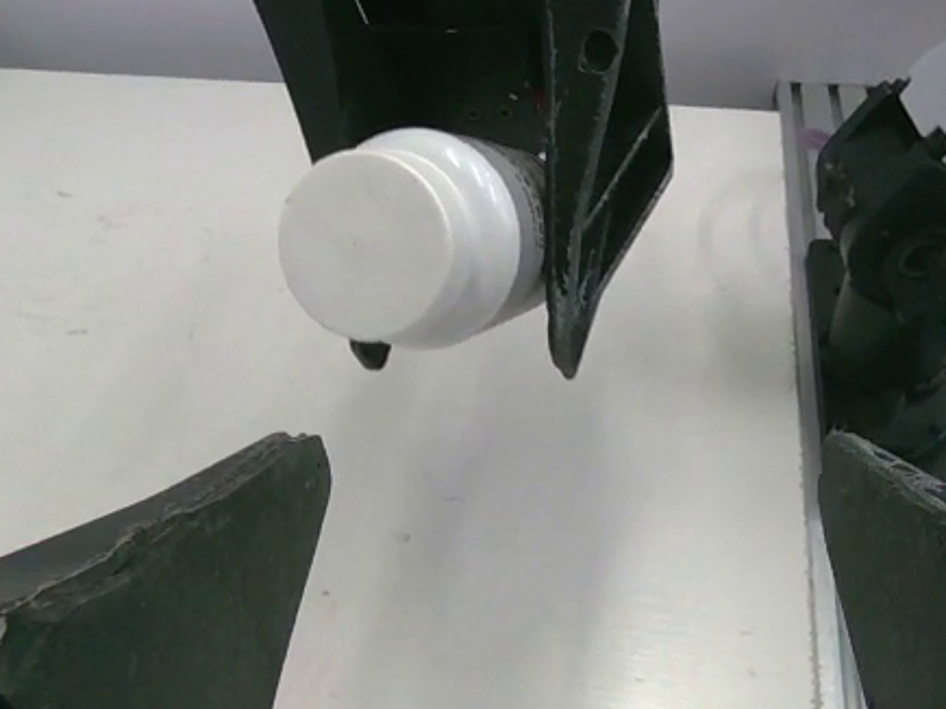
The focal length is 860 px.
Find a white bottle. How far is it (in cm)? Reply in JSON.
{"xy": [414, 246], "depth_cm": 16.8}
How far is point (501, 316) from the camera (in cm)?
19.7
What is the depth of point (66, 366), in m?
0.476
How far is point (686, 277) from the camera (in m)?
0.520
